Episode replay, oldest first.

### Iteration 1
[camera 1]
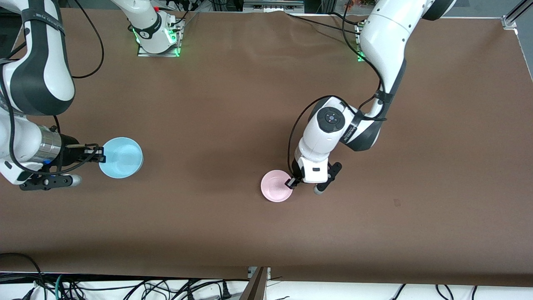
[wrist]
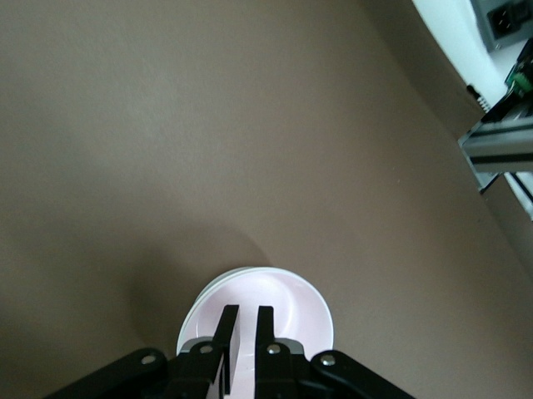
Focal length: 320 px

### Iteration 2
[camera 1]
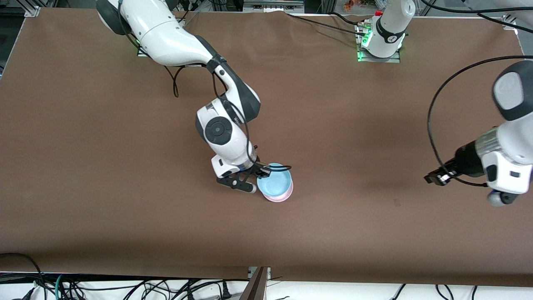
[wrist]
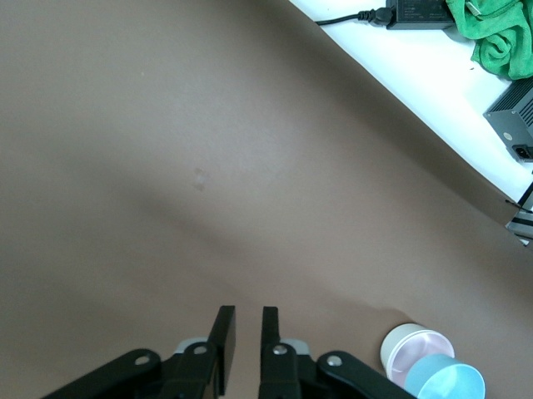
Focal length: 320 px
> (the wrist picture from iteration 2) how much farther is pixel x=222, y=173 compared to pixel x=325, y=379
The distance from the camera to pixel x=222, y=173 exceeds that to pixel x=325, y=379 by 37.2 cm.
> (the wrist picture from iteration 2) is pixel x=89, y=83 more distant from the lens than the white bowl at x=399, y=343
no
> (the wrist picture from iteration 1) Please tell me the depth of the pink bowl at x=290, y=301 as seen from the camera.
Along the camera's viewing axis, the pink bowl at x=290, y=301 is 27.0 cm out.
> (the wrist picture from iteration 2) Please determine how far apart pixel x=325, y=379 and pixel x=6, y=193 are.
The real-world distance between pixel x=325, y=379 and pixel x=6, y=193 is approximately 49.9 cm.
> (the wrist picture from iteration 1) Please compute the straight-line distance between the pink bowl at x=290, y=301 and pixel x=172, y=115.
distance from the pink bowl at x=290, y=301 to pixel x=172, y=115 is roughly 17.8 cm
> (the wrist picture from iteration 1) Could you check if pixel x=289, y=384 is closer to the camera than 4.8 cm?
no
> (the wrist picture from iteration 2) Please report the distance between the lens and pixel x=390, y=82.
The range from the camera to pixel x=390, y=82 is 50.1 cm.
